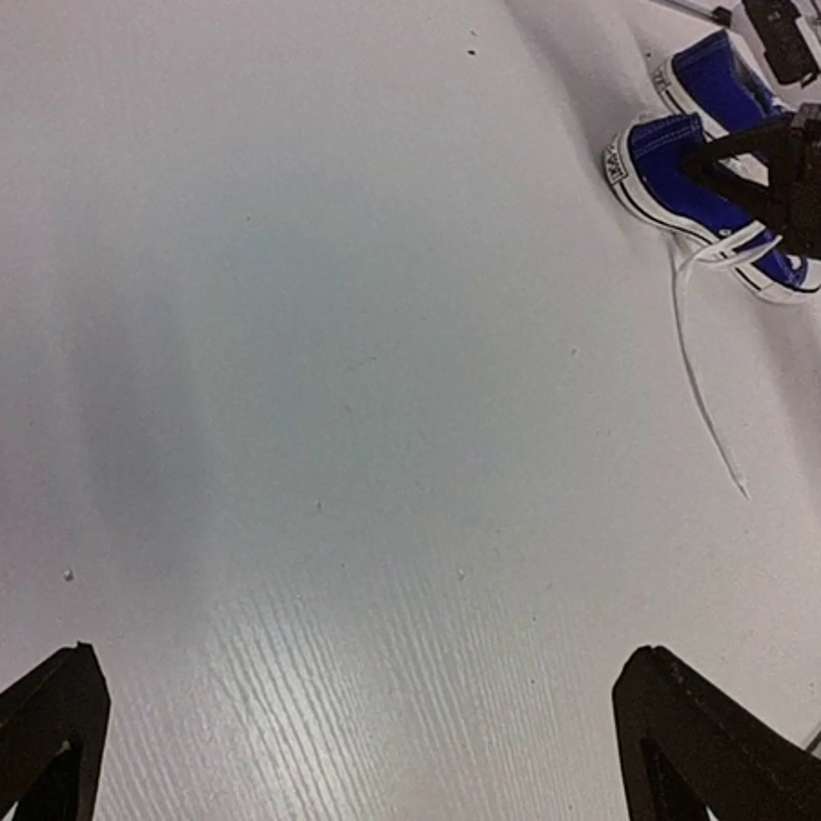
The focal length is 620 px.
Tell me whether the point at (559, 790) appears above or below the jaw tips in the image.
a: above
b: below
b
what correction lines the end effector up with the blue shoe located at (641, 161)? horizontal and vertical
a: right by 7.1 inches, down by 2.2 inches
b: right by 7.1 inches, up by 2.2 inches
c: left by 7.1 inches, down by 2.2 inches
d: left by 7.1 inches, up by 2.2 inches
b
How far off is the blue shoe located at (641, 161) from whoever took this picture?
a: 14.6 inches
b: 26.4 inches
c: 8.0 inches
a
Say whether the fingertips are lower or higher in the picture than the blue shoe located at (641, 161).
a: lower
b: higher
a
